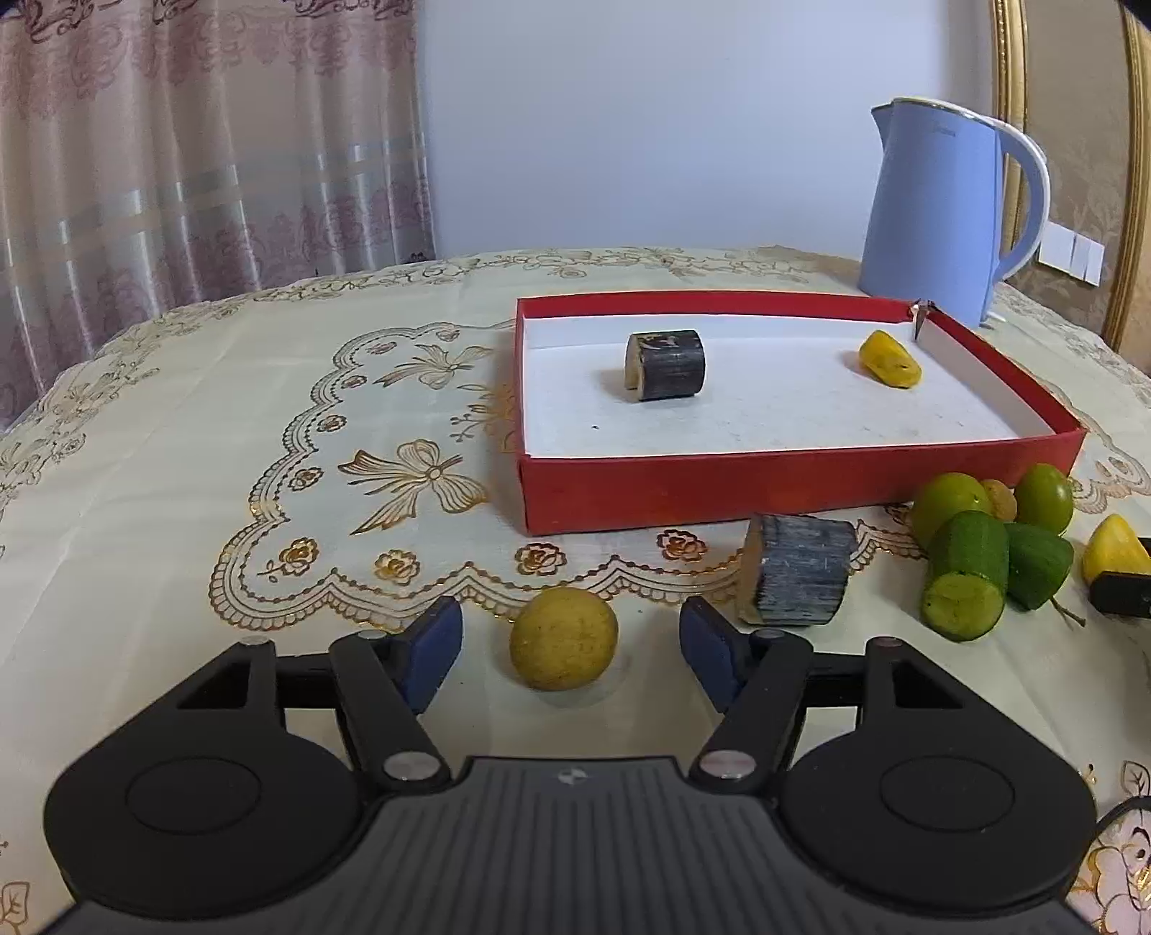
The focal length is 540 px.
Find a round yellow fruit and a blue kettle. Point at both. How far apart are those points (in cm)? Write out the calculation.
Round yellow fruit: pixel (565, 634), depth ≈ 13.8 cm
Blue kettle: pixel (936, 209), depth ≈ 38.8 cm
Difference in the image plane ≈ 47.1 cm
Depth difference = 38.8 - 13.8 = 25.0 cm
Straight-line distance = sqrt(difference in the image plane^2 + depth difference^2) = sqrt(47.1^2 + 25.0^2) = 53.3 cm
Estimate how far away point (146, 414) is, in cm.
30.4
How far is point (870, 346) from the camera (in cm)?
30.4
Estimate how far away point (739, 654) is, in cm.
9.8
